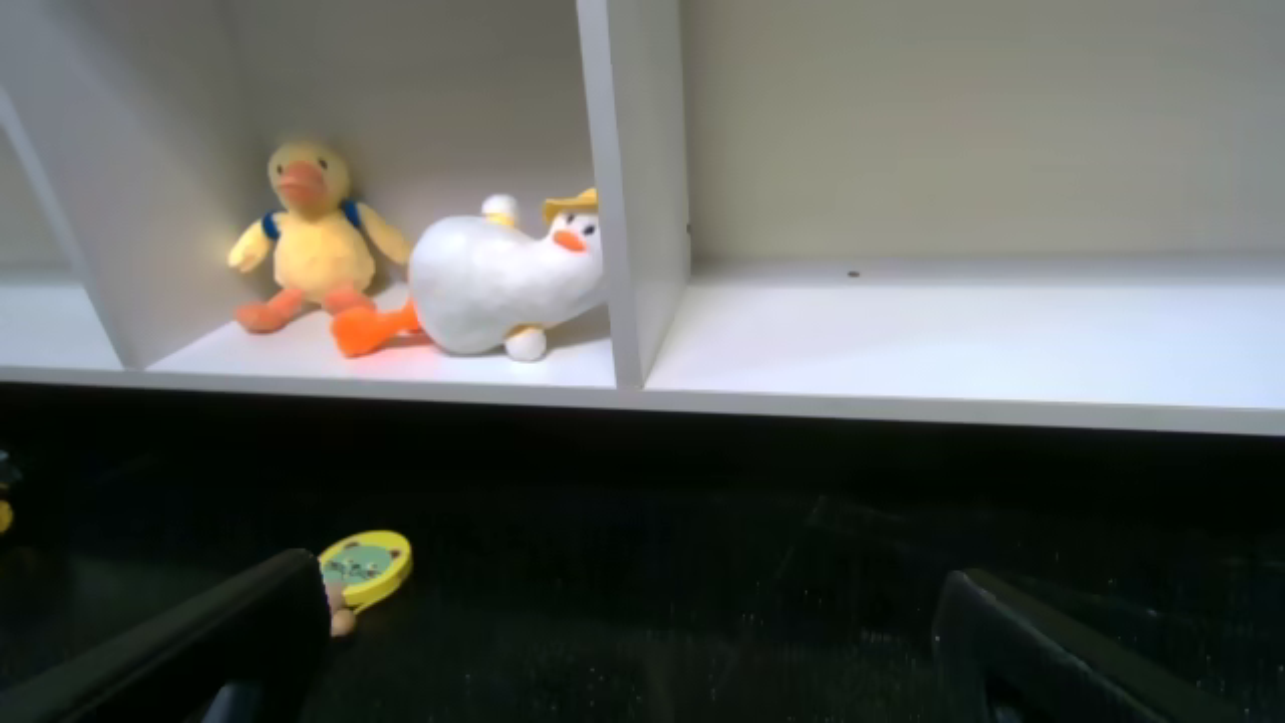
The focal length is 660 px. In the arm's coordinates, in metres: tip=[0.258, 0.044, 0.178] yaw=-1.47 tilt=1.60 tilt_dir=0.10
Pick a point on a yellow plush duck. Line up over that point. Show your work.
Yellow plush duck: pixel (308, 231)
Spot straight below the gripper: below the picture
Gap right in the picture ≈ -0.231 m
Gap up in the picture ≈ 0.349 m
Picture right, in the arm's axes = (cos(yaw), sin(yaw)) = (cos(-1.47), sin(-1.47)) = (0.101, -0.995)
Picture up, in the arm's axes = (-sin(yaw), cos(yaw)) = (0.995, 0.101)
Move = gap right · picture right + gap up · picture up = -0.231 · (0.101, -0.995) + 0.349 · (0.995, 0.101) = (0.324, 0.265) m
New position = tip + move = (0.258, 0.044) + (0.324, 0.265) = (0.582, 0.309) m
Length of the move = √(0.324² + 0.265²) = 0.419 m
Lined up already (within 0.02 m)? 0.419 ≥ 0.02, so no
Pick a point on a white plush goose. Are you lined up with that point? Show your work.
White plush goose: pixel (504, 284)
Spot straight below the gripper: below the picture
Gap right in the picture ≈ -0.076 m
Gap up in the picture ≈ 0.239 m
Picture right, in the arm's axes = (cos(yaw), sin(yaw)) = (cos(-1.47), sin(-1.47)) = (0.101, -0.995)
Picture up, in the arm's axes = (-sin(yaw), cos(yaw)) = (0.995, 0.101)
Move = gap right · picture right + gap up · picture up = -0.076 · (0.101, -0.995) + 0.239 · (0.995, 0.101) = (0.230, 0.100) m
New position = tip + move = (0.258, 0.044) + (0.230, 0.100) = (0.488, 0.144) m
Length of the move = √(0.230² + 0.100²) = 0.251 m
Lined up (within 0.02 m)? 0.251 ≥ 0.02, so no
